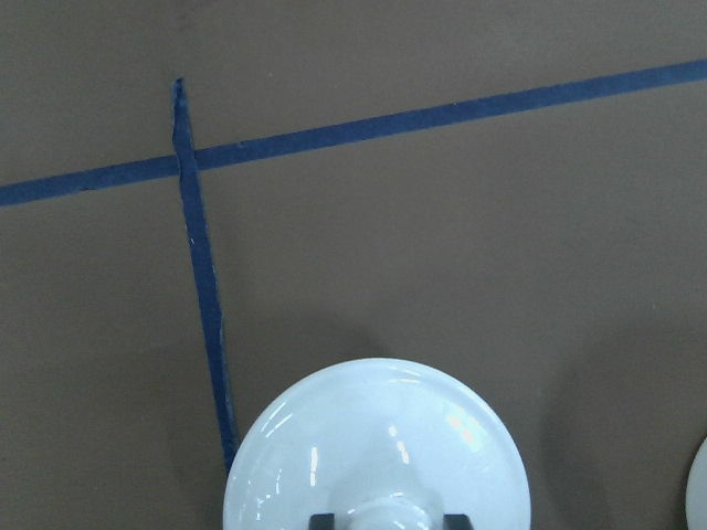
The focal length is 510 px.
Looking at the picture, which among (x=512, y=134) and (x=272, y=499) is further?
(x=512, y=134)

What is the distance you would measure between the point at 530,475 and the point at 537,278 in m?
0.087

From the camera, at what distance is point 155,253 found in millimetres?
226

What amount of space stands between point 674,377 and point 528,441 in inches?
2.90

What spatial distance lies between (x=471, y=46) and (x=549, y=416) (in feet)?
0.564

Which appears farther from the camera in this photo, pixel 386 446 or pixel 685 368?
pixel 685 368

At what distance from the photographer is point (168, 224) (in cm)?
22.7

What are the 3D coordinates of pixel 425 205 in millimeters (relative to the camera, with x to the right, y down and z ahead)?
(33, -28, 232)

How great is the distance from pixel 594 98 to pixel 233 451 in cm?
22.9

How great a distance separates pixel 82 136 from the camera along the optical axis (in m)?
0.226

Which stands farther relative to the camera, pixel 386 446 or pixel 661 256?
pixel 661 256

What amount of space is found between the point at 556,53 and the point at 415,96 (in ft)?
0.228

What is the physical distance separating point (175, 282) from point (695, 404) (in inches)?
9.46

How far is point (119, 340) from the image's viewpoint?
22.3 centimetres

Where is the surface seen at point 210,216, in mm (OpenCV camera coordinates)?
(-64, -22, 228)

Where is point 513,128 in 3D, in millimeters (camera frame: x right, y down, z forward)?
(73, -64, 236)

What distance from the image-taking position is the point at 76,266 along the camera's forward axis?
224 mm

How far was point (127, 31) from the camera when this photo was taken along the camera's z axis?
23.0 centimetres

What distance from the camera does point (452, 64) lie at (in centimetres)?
23.6

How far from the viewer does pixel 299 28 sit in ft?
0.767

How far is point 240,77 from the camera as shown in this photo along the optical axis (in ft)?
0.759
